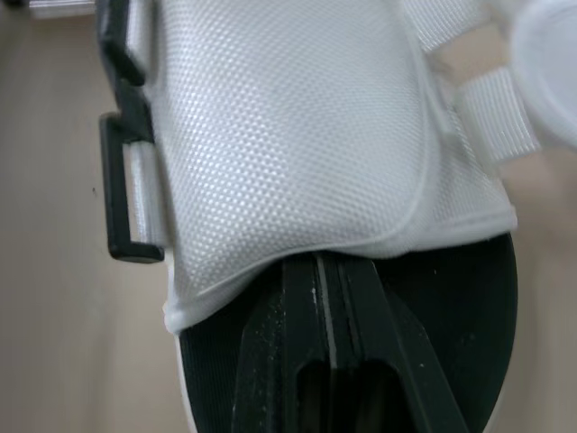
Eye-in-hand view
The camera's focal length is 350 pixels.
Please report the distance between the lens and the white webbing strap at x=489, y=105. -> 9.1 centimeters
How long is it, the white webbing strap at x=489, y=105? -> 2.3 centimeters
